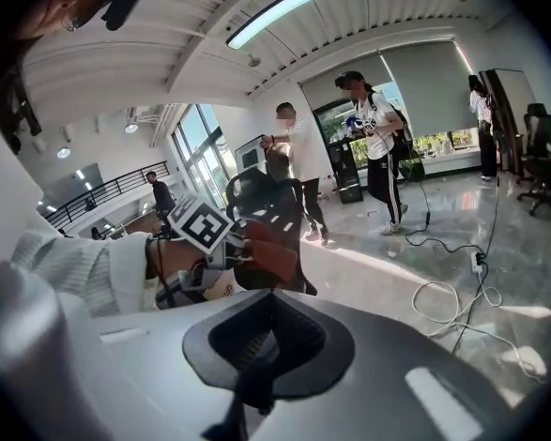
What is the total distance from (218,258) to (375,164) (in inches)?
59.19

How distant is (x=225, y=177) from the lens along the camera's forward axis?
4977mm

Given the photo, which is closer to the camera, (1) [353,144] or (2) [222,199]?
(1) [353,144]

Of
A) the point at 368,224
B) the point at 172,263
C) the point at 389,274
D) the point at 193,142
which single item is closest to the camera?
the point at 172,263

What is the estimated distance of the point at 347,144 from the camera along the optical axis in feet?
6.520

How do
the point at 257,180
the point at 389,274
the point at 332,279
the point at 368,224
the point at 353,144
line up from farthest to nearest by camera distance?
the point at 353,144
the point at 368,224
the point at 332,279
the point at 389,274
the point at 257,180

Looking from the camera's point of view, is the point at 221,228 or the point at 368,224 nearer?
the point at 221,228

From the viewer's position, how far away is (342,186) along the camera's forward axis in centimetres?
234.4

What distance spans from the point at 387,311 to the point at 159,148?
9.624m

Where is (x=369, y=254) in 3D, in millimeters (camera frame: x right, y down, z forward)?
(913, 335, 1214)

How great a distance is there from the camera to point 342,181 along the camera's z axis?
231.3 centimetres

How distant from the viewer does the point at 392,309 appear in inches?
26.91

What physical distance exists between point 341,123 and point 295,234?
3.148 m

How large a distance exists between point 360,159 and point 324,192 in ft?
3.653

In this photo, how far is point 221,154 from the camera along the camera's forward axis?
4.640 meters

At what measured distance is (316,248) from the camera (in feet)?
5.591

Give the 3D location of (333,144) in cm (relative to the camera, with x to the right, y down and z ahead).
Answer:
(97.2, -126.4, 210.8)

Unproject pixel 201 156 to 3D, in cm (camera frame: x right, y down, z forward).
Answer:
(-303.4, -263.2, 513.8)

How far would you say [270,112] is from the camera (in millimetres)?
2854

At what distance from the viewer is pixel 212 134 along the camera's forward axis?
171.17 inches

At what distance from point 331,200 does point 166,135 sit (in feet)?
25.772

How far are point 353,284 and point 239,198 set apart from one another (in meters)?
1.092
